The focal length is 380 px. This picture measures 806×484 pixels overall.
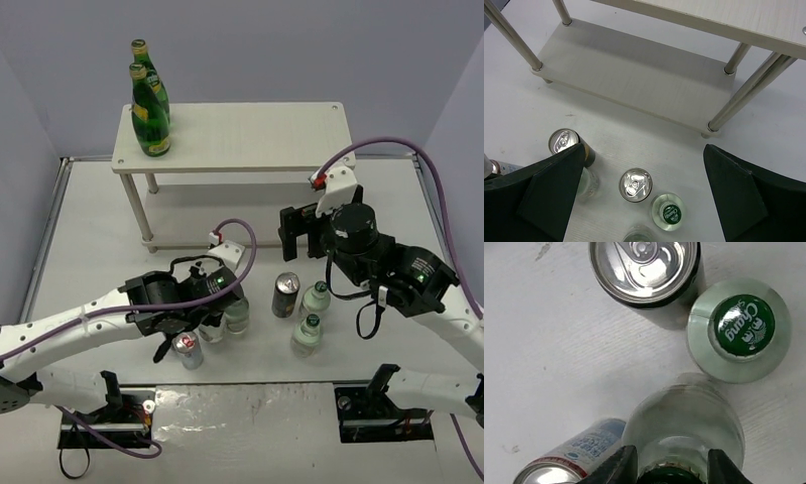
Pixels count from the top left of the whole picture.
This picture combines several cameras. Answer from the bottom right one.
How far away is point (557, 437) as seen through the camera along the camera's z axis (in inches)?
14.10

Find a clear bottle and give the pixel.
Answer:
[682, 427]

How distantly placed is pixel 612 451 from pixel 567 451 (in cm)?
4.4

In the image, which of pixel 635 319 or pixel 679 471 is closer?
pixel 679 471

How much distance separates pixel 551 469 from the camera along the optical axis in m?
0.22

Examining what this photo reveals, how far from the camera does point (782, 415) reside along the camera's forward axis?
0.32m

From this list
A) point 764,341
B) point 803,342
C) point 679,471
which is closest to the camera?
point 679,471

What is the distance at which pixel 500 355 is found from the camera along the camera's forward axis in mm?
366

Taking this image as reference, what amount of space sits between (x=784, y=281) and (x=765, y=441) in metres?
0.14

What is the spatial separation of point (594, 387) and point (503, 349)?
92mm

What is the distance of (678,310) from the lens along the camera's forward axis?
230mm

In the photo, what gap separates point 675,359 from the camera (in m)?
0.34

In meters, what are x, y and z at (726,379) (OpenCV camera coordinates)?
(0.046, 0.009, 0.210)

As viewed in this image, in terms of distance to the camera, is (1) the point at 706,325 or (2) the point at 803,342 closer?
(1) the point at 706,325

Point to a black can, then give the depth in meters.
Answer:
[645, 248], 0.192 meters

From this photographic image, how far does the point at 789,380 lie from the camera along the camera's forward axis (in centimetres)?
31.7

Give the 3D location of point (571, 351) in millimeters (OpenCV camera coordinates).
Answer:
(-65, -9, 353)

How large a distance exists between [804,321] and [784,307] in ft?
0.39

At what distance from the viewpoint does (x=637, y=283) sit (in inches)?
7.62
